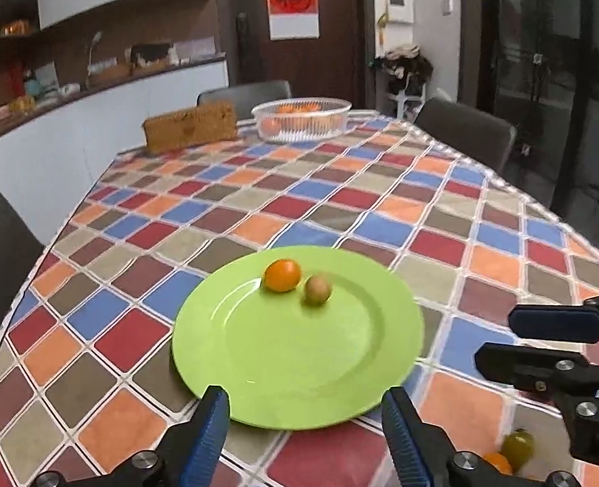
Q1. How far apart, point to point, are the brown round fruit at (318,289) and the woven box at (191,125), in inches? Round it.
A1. 29 in.

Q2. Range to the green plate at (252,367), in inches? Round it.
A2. 11 in.

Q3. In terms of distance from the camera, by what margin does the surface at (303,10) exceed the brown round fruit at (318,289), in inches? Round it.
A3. 66 in.

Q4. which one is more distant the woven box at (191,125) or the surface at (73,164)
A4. The surface at (73,164).

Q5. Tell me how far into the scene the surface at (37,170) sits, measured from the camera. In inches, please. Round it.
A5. 45 in.

